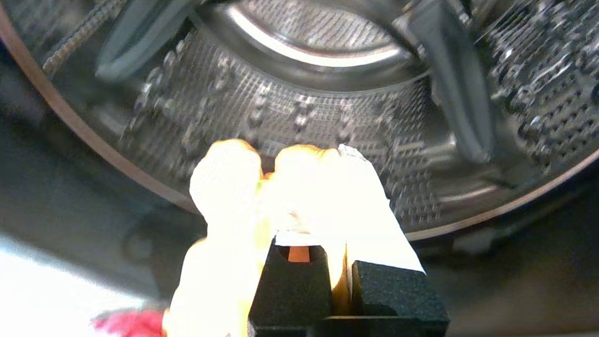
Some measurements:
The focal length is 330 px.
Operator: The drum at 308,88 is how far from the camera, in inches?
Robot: 26.1 in.
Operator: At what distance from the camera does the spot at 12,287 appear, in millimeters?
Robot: 288 mm.
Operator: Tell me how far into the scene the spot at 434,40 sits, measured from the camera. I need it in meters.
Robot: 0.535 m.
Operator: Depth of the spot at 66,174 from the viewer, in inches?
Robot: 10.7 in.
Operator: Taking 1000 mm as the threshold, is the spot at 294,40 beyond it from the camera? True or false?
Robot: False.
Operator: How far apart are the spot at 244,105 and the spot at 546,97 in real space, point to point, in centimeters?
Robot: 45.0 cm.
